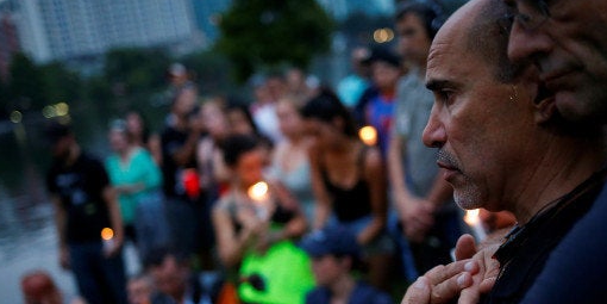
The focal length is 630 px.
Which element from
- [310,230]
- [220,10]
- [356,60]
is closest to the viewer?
[310,230]

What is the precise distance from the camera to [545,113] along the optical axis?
114 centimetres

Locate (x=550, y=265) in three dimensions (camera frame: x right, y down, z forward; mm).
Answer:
(314, 144, 796)

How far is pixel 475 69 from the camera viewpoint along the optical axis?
1243 mm

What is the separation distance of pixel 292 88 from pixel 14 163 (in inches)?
187

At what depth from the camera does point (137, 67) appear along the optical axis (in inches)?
2172

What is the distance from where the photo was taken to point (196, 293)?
411 centimetres

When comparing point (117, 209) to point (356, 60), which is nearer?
point (117, 209)

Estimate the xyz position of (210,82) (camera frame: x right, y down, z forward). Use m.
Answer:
(-9.28, -6.86, 62.03)

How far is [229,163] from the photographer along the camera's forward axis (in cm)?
482

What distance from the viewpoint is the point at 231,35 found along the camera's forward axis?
3854 cm

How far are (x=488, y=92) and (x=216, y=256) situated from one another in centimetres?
694

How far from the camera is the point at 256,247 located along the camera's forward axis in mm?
4156

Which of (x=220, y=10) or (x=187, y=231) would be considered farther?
(x=220, y=10)

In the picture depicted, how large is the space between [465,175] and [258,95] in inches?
363

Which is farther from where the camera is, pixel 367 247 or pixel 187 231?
pixel 187 231

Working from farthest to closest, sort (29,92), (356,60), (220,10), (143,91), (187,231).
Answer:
(220,10) → (143,91) → (356,60) → (187,231) → (29,92)

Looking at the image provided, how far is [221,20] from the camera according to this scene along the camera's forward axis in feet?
126

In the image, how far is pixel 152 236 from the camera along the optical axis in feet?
21.2

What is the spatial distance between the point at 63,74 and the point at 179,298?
404cm

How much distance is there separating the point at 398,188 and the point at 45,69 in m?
3.24

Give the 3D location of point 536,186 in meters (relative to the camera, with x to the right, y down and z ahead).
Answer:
(0.45, 0.07, 1.22)

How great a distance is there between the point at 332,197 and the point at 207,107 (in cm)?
311
